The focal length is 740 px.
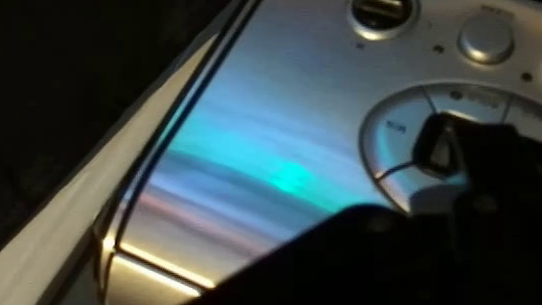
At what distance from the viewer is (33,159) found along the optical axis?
0.398m

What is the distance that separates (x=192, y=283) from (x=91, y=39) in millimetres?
252

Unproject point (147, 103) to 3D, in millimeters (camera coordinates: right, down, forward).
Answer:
(-70, -29, 432)

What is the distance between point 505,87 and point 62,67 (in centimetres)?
26.9

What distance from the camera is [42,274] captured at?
39.1 cm

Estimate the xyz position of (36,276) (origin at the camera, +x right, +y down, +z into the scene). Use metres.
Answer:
(-0.116, 0.061, 0.390)

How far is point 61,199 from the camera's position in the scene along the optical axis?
16.04 inches

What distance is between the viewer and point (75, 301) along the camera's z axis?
1.275 feet

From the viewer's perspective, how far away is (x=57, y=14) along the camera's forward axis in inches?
15.32

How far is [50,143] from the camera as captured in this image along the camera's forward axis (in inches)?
15.80

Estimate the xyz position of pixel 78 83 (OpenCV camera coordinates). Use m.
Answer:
(-0.101, -0.038, 0.404)

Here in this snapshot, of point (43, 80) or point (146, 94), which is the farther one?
point (146, 94)

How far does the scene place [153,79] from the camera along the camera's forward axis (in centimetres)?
42.8

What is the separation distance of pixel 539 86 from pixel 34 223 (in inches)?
11.49

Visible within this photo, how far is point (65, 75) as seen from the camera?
39.9 cm

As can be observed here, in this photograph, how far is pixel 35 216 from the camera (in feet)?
1.322

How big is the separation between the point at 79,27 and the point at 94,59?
1.9 centimetres

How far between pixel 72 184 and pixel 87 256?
41mm

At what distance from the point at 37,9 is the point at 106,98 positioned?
5.9 centimetres
